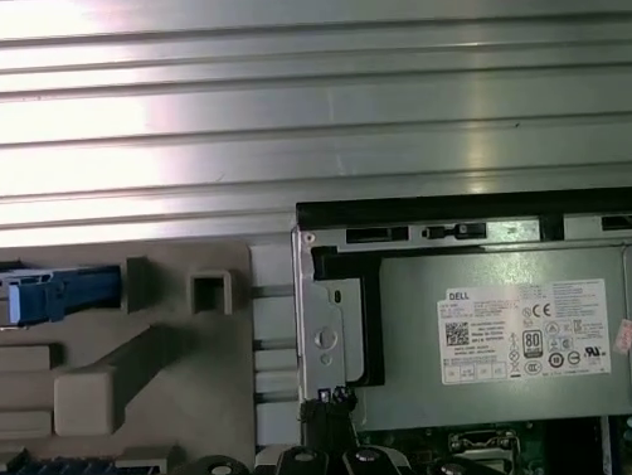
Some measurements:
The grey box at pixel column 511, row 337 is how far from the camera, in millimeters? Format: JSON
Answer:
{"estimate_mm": 226}
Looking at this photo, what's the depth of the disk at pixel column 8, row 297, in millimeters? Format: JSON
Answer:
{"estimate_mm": 215}
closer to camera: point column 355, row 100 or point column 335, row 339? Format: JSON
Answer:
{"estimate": "point column 335, row 339"}
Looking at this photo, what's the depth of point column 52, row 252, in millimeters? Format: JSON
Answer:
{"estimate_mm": 359}
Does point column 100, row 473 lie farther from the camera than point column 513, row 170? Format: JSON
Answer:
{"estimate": false}
